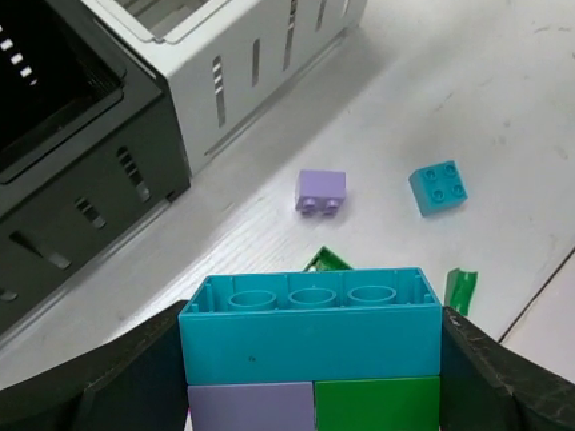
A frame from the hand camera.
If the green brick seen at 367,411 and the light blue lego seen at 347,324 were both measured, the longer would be the light blue lego.
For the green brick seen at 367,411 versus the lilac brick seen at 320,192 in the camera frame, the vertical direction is down.
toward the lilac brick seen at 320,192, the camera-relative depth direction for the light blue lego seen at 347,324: farther
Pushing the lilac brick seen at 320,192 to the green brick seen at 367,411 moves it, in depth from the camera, closer
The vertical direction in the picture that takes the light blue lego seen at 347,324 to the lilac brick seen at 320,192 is up.
